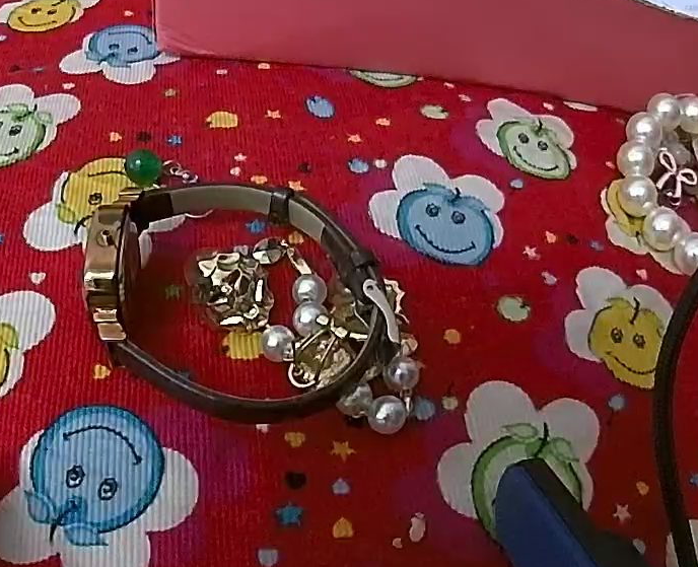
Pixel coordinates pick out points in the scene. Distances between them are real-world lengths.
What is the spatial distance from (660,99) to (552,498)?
159 millimetres

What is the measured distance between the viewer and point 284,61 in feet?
0.66

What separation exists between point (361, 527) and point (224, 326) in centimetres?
5.4

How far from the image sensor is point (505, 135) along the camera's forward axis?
198mm

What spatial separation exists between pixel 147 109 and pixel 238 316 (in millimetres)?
80

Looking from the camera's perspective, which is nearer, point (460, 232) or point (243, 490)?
point (243, 490)

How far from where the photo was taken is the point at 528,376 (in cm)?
14.4

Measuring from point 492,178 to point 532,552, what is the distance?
116 millimetres

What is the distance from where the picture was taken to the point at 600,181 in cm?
19.7

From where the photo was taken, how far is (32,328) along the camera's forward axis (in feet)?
0.41

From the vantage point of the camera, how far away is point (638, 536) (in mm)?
122

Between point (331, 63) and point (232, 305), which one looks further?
point (331, 63)

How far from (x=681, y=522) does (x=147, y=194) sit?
147mm

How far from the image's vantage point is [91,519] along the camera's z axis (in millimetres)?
104

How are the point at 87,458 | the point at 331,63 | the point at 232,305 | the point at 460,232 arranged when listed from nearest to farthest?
the point at 87,458, the point at 232,305, the point at 460,232, the point at 331,63

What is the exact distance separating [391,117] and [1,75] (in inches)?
5.06

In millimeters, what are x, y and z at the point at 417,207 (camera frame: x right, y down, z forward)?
(19, -21, 170)

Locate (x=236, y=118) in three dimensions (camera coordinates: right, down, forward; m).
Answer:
(-0.032, -0.049, 0.179)

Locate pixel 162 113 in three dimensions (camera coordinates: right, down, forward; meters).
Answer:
(-0.054, -0.051, 0.176)

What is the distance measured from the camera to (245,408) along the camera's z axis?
0.401ft

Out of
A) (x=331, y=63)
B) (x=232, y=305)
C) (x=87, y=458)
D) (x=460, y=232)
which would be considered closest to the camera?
(x=87, y=458)

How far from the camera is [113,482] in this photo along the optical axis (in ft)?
0.36

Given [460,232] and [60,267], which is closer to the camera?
[60,267]
